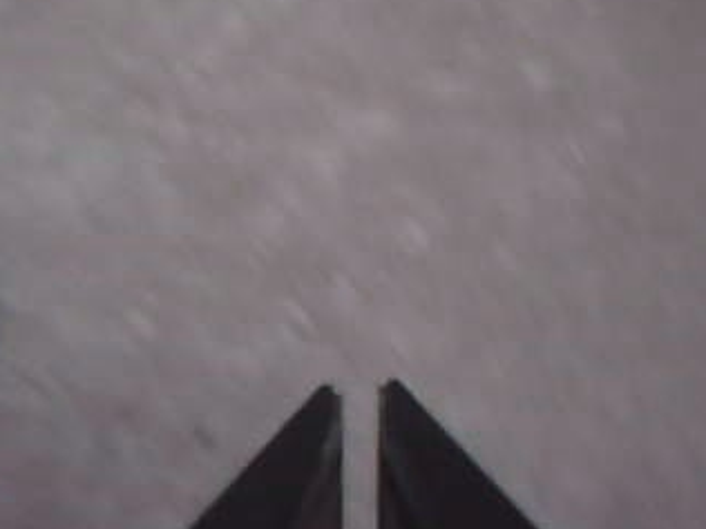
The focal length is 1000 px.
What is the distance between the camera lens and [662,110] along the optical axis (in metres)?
0.449

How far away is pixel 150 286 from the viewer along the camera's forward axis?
1.166 feet

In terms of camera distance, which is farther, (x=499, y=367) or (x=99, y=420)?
(x=499, y=367)

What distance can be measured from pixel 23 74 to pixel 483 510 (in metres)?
0.420

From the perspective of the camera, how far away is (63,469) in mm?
296

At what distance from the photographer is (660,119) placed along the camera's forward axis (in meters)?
0.444

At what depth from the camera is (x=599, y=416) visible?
31.6cm

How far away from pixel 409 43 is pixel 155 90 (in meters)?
0.128

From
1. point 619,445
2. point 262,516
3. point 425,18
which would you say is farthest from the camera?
point 425,18

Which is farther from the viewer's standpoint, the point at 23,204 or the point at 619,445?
the point at 23,204

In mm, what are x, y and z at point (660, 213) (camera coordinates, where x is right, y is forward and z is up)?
(120, 393, 20)

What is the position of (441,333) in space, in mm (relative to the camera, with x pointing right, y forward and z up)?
(30, 341, -23)

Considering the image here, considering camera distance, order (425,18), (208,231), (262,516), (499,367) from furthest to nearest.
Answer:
(425,18) → (208,231) → (499,367) → (262,516)

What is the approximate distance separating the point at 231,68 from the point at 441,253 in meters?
0.162

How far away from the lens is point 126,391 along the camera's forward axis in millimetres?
318

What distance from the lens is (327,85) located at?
0.461 m

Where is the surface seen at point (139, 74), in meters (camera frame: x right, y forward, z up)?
(-0.100, 0.465, 0.089)

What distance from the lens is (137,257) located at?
1.204 feet

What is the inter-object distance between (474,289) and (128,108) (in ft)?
0.601

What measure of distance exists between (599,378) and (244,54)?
245mm

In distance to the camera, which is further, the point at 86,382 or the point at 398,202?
the point at 398,202

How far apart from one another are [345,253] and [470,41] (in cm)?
17.6

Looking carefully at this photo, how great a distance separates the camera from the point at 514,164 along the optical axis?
1.368 feet
